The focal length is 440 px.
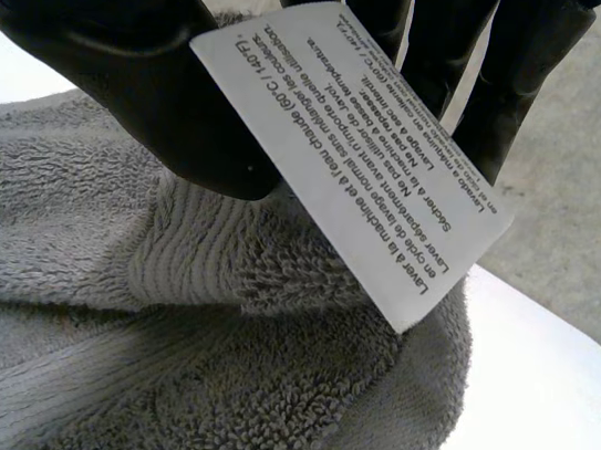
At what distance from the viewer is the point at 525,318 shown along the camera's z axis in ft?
1.717

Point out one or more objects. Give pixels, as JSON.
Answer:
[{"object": "grey terry-cloth towel", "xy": [187, 387]}, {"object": "white rectangular care label", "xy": [354, 165]}]

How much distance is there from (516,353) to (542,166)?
0.232 meters

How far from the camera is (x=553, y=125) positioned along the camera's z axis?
0.507 m

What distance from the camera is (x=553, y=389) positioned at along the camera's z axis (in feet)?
1.400

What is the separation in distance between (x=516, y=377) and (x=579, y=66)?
352 mm

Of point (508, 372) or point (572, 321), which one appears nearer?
point (508, 372)

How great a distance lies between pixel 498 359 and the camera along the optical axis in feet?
1.410

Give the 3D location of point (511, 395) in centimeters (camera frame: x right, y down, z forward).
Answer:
(19.6, 15.8, 39.4)

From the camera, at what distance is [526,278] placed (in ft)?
1.877

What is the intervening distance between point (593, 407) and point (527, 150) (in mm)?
296

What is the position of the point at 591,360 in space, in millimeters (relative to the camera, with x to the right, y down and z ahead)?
(353, 165, 509)

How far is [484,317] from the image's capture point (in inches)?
18.96

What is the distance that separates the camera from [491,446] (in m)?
0.334

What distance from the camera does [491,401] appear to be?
0.375m

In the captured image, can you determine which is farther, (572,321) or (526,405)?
(572,321)

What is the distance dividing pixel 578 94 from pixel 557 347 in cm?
29.7
